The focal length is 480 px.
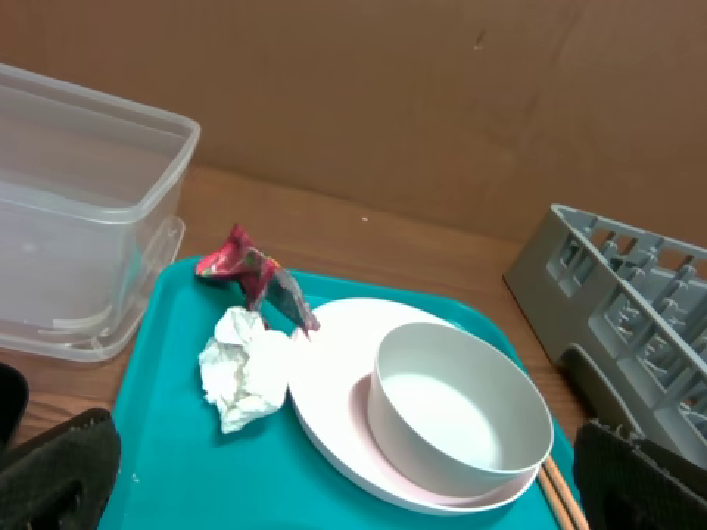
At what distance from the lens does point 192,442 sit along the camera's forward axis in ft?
0.87

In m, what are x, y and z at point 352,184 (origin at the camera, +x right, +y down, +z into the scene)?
(-0.001, -0.104, 0.622)

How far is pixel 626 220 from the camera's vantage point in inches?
27.62

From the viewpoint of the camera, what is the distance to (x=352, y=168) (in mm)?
609

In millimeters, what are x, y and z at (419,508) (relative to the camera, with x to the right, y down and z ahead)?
(36, 132, 259)

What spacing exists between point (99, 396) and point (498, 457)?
10.00 inches

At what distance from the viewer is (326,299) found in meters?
0.42

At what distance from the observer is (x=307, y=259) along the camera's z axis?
474 millimetres

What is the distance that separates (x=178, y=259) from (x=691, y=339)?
1.914 ft

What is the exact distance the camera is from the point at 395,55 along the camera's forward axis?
1.770 ft

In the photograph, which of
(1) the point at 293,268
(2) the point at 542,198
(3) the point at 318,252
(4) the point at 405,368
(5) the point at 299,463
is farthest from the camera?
(2) the point at 542,198

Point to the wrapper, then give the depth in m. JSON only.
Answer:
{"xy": [251, 265], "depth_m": 0.323}

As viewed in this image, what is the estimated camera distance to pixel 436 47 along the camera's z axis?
1.773 ft

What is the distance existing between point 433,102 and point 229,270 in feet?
1.14

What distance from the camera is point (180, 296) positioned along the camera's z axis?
0.36 m

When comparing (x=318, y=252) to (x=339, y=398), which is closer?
(x=339, y=398)

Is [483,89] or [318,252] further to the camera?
[483,89]

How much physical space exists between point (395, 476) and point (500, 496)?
0.199 ft
